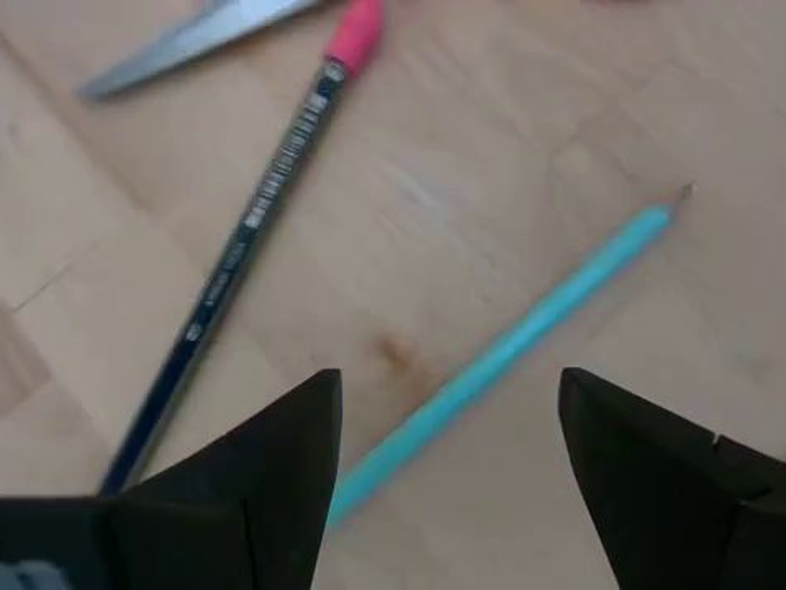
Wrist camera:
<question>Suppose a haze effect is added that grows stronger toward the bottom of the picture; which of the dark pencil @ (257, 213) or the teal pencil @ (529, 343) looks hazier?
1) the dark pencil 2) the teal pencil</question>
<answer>2</answer>
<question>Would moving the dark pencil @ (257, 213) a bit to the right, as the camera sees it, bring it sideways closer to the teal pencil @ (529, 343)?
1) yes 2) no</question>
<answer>1</answer>
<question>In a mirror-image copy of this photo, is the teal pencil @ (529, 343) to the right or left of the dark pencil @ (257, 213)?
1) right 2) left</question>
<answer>2</answer>
